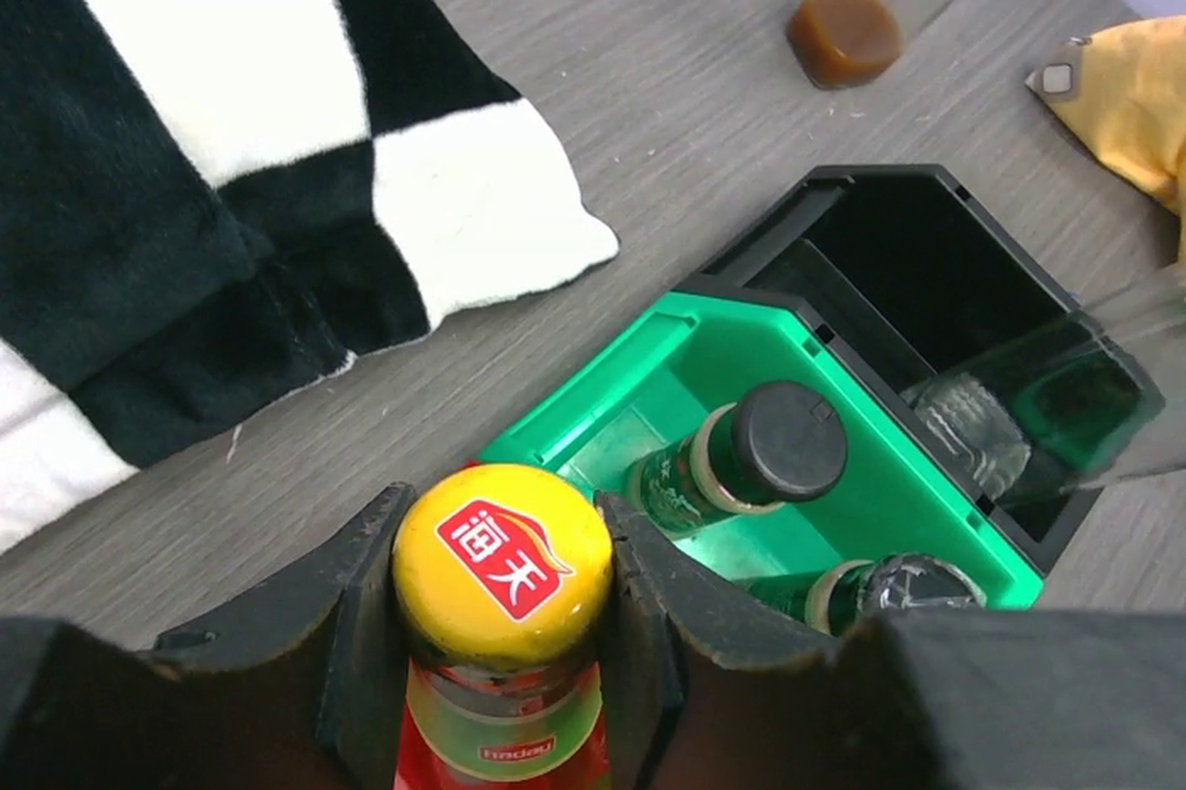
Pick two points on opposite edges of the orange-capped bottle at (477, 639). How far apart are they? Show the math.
Physical span ≈ 2.6 cm
Edge pixels: (410, 639), (590, 639)
Span in the image = 590 - 410 = 180 px
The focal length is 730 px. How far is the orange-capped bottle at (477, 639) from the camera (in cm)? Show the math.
Distance = focal length * physical span / span in the image = 730 * 2.6 / 180 = 10.5 cm
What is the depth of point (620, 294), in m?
0.362
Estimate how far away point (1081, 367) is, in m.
0.247
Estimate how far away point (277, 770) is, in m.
0.060
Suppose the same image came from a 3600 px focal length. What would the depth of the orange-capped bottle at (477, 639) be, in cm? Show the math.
Distance = focal length * physical span / span in the image = 3600 * 2.6 / 180 = 52.0 cm
